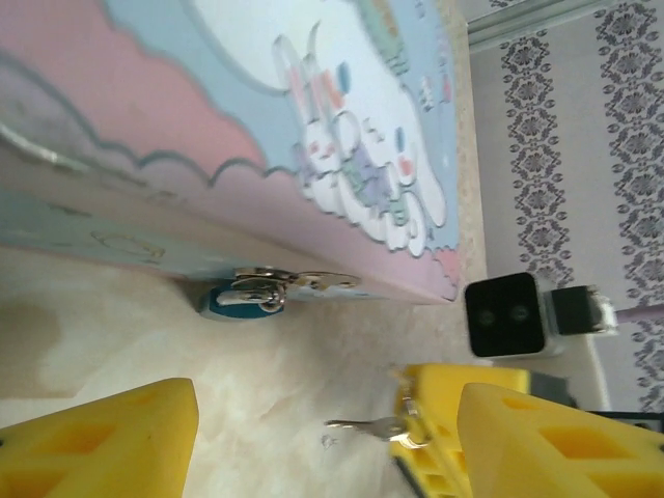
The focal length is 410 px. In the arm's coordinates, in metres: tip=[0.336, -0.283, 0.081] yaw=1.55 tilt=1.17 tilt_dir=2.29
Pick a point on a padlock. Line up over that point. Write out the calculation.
Padlock: at (243, 300)
Going straight down, the gripper lands at: (141, 383)
Error right in the image ≈ 0.005 m
Error up in the image ≈ 0.025 m
Image right, in the arm's axes = (cos(yaw), sin(yaw)) = (cos(1.55), sin(1.55)) = (0.021, 1.000)
Image up, in the arm's axes = (-sin(yaw), cos(yaw)) = (-1.000, 0.021)
Move = error right · image right + error up · image up = 0.005 · (0.021, 1.000) + 0.025 · (-1.000, 0.021) = (-0.025, 0.006) m
New position = tip + move = (0.336, -0.283) + (-0.025, 0.006) = (0.311, -0.277) m
Distance to move = √((-0.025)² + 0.006²) = 0.026 m
Lined up before the move (within 0.02 m)? 0.026 ≥ 0.02, so no
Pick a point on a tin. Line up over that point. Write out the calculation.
Tin: at (311, 125)
Going straight down, the gripper lands at: (141, 383)
Error right in the image ≈ -0.021 m (measured parallel to the ground, though from here the point appears right of the landing spot)
Error up in the image ≈ 0.058 m
Image right, in the arm's axes = (cos(yaw), sin(yaw)) = (cos(1.55), sin(1.55)) = (0.021, 1.000)
Image up, in the arm's axes = (-sin(yaw), cos(yaw)) = (-1.000, 0.021)
Move = error right · image right + error up · image up = -0.021 · (0.021, 1.000) + 0.058 · (-1.000, 0.021) = (-0.058, -0.020) m
New position = tip + move = (0.336, -0.283) + (-0.058, -0.020) = (0.278, -0.303) m
Distance to move = √((-0.058)² + (-0.020)²) = 0.061 m
Lined up before the move (within 0.02 m)? 0.061 ≥ 0.02, so no
